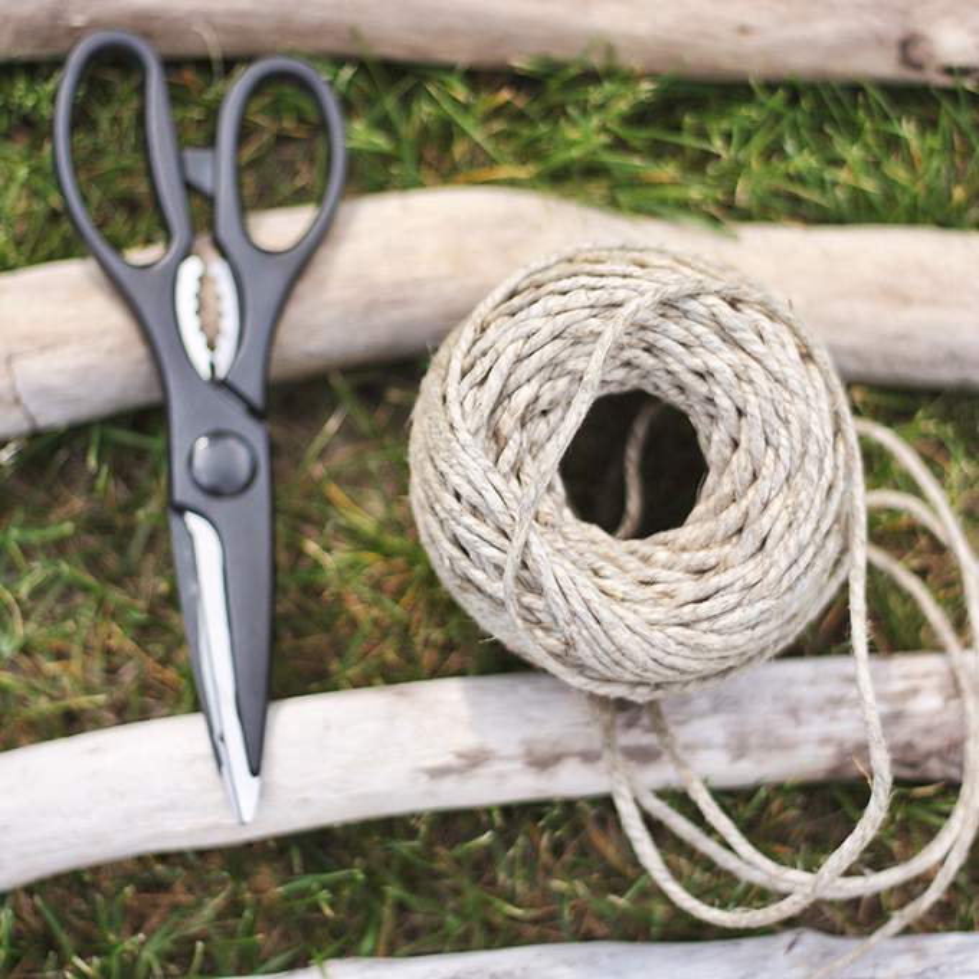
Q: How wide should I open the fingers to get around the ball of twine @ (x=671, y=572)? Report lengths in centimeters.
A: 10.8 centimeters
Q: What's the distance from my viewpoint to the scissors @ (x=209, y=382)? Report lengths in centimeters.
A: 38.6 centimeters
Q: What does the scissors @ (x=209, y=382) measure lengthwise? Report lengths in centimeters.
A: 20.8 centimeters
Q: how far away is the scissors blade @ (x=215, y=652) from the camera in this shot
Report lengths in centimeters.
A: 37.6 centimeters
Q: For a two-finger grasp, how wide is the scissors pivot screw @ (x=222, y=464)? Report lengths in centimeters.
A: 1.7 centimeters
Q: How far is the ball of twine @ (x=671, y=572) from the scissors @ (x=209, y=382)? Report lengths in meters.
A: 0.134 meters
